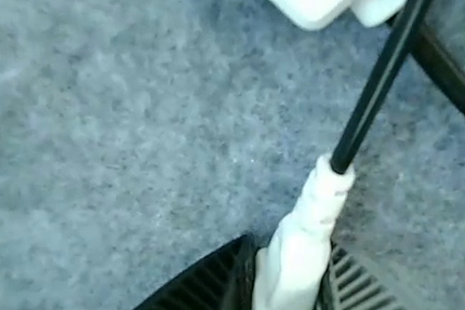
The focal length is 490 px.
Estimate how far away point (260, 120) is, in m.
0.105
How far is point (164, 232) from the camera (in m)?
0.117
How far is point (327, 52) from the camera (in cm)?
9.9
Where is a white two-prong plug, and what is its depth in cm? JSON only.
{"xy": [293, 264], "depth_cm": 10.4}
